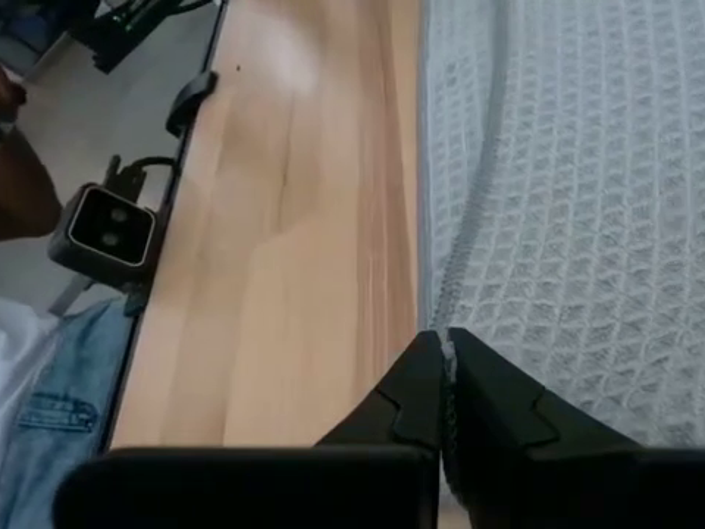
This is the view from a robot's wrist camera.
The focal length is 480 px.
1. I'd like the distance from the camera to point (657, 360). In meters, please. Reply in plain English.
Roughly 0.106 m.
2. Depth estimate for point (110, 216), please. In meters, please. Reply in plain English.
Looks like 0.297 m.
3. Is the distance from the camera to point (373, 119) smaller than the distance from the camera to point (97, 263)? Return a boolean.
True
